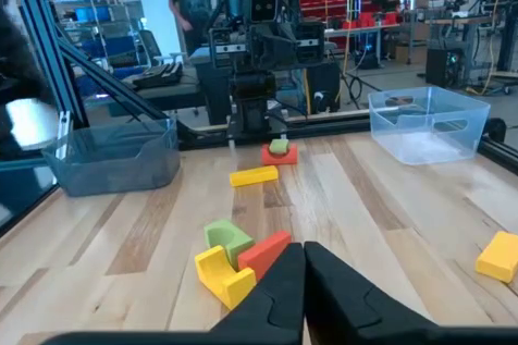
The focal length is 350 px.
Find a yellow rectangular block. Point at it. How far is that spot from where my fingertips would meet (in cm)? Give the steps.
Where the fingertips would meet: pixel (302, 260), depth ≈ 10.9 cm
Yellow rectangular block: pixel (246, 177), depth ≈ 55.4 cm
Ahead = object depth - fingertip depth = 55.4 - 10.9 = 44.5 cm
Right of the fingertips ≈ -4.4 cm
Down from the fingertips ≈ -5.3 cm
Total distance = √(ahead² + right² + down²) = √(44.5² + (-4.4)² + (-5.3)²) = 45.0 cm
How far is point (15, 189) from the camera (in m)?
0.657
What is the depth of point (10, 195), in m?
0.632
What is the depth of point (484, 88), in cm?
430.4
